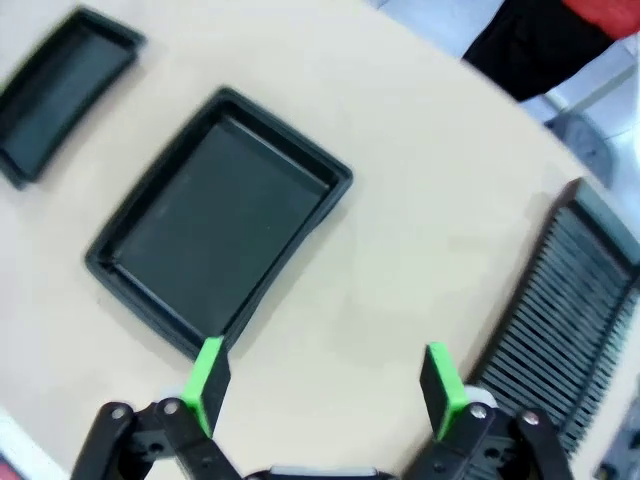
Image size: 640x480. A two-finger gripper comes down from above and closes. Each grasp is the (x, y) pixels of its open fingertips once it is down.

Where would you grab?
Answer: [[260, 258], [292, 284]]

